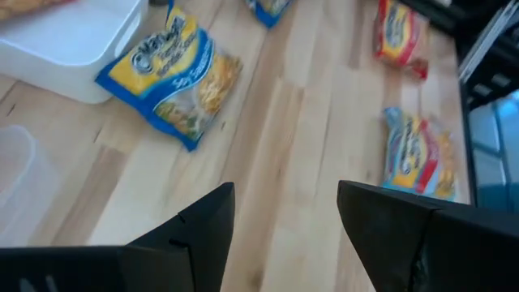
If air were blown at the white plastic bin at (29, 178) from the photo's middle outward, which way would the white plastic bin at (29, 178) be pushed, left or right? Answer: Left
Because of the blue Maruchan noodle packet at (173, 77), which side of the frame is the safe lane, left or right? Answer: Right
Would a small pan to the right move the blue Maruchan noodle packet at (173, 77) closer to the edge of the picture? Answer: Yes
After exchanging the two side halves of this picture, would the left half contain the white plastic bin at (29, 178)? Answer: No
